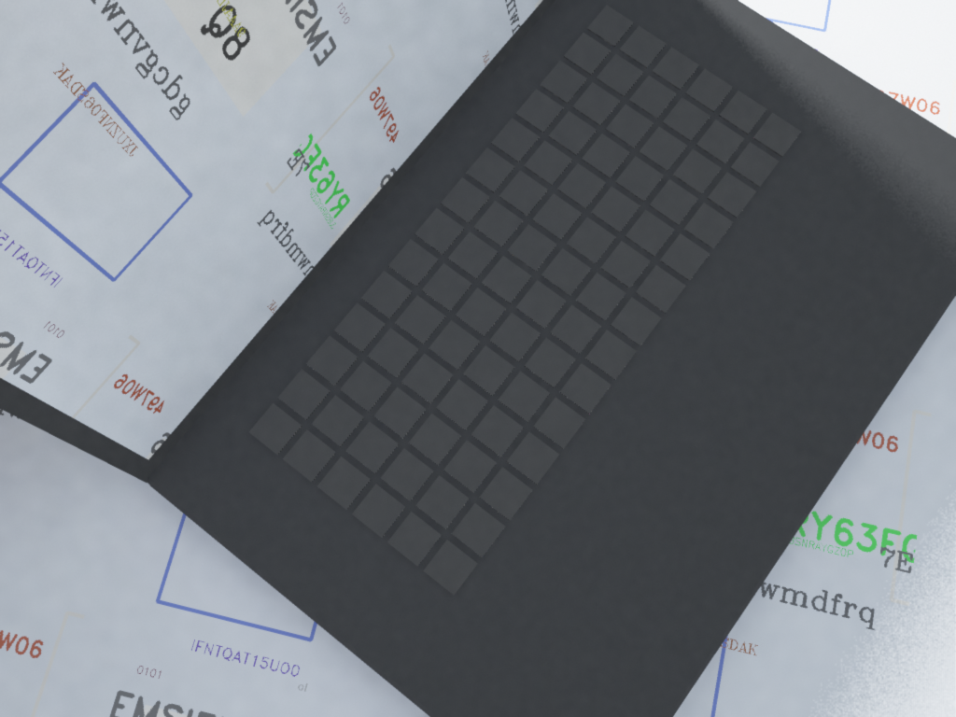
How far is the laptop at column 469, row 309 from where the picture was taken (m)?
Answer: ~0.410 meters
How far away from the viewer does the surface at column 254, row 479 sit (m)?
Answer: ~0.393 meters
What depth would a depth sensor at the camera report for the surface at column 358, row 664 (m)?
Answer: ~0.386 meters
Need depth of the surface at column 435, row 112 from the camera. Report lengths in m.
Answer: ~0.419 meters
